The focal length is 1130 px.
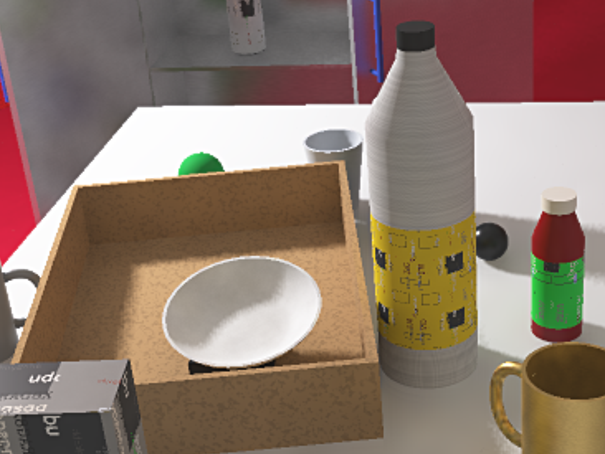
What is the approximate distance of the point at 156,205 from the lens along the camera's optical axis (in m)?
1.252

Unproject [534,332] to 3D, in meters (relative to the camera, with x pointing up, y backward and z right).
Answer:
(-0.097, -1.033, 0.214)

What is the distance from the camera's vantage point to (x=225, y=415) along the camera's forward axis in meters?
0.903

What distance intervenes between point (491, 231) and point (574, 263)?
168 millimetres

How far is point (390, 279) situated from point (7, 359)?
390mm

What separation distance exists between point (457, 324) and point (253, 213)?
0.373 metres

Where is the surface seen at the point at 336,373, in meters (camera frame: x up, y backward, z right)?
(-0.116, -0.889, 0.027)

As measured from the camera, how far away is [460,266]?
0.930 metres

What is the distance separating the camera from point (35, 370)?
0.755 metres

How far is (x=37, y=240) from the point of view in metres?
1.301

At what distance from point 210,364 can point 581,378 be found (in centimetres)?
31.2

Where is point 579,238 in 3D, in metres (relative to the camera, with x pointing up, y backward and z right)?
(-0.010, -0.981, 0.242)

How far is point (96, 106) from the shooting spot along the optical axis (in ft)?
6.688

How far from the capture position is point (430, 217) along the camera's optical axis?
0.899 meters

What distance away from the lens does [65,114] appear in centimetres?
196.7

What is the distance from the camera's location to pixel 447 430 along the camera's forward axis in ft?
3.024
